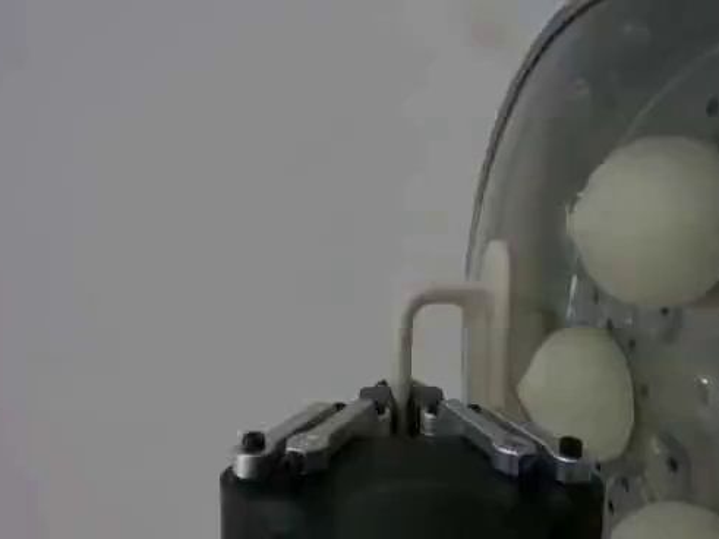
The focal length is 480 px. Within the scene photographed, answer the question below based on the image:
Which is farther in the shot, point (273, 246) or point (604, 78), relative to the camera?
point (273, 246)

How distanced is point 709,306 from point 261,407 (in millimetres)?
426

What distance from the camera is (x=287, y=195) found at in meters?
0.507

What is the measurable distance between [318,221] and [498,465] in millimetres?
409

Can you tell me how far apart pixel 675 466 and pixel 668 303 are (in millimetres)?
78

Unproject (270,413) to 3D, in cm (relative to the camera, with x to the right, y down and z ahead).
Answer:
(-9.4, 15.4, 51.7)

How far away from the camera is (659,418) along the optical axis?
22.5cm

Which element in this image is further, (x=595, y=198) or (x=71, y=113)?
(x=71, y=113)

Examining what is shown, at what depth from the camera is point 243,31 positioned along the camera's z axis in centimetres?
49.7

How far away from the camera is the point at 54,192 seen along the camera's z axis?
49.7 cm

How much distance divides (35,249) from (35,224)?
0.083ft

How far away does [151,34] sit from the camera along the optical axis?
49.1cm

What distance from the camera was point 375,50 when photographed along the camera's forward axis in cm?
50.5

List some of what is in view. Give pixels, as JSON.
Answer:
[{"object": "glass", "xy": [656, 221]}, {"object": "cream rectangular handle", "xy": [404, 339]}]

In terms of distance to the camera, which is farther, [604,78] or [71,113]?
[71,113]

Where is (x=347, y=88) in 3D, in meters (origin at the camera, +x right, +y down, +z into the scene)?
(-0.012, -0.189, 0.505)

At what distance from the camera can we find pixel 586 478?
11.6cm

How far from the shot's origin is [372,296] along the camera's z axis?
516 millimetres
